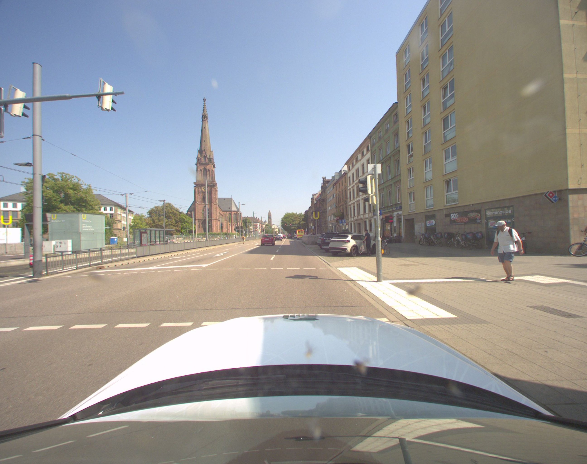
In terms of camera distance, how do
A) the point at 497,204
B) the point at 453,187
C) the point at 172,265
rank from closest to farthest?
the point at 172,265 < the point at 497,204 < the point at 453,187

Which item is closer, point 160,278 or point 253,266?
point 160,278

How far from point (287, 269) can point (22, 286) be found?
29.1 ft

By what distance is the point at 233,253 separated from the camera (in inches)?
692

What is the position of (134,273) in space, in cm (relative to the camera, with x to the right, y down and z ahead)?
(-688, 177, 925)

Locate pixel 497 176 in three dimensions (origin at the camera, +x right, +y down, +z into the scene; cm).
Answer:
(1304, -349, 1434)

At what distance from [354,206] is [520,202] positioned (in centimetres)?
3326

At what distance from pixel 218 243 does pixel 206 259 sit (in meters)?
20.8

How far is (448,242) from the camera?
59.9 feet

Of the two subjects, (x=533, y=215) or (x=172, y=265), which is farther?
(x=533, y=215)

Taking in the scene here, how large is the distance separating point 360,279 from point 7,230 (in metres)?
58.7

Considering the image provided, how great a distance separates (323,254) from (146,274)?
10.7 metres

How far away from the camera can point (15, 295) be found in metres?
6.12

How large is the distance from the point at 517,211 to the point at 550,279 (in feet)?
30.5

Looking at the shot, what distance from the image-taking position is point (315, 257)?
543 inches

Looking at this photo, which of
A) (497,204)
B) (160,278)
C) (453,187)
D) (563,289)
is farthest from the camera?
(453,187)

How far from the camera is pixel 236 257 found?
47.8 ft

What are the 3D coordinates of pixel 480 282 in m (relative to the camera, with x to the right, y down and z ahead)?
(5.29, 1.48, 6.36)

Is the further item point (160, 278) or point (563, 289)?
point (160, 278)

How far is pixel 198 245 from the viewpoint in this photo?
26180mm

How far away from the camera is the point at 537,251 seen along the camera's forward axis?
483 inches

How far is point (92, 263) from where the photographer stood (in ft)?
39.3

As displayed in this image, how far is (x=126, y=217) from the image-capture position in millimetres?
28939
